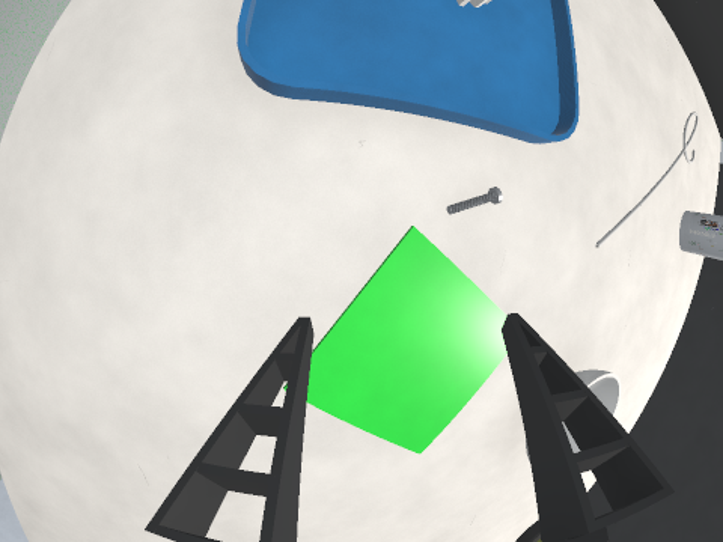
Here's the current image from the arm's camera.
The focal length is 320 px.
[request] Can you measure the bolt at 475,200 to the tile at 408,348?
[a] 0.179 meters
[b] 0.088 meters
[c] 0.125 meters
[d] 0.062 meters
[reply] [b] 0.088 meters
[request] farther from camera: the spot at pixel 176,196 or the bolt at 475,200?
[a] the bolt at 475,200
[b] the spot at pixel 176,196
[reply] [a] the bolt at 475,200
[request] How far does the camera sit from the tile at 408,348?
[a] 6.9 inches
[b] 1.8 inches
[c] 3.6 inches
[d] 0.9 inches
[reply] [a] 6.9 inches
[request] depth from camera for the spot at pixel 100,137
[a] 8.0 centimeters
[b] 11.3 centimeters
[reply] [b] 11.3 centimeters
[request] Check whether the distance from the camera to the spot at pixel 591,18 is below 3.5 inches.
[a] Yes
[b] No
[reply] [b] No
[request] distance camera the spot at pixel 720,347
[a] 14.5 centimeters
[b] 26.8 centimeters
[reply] [b] 26.8 centimeters
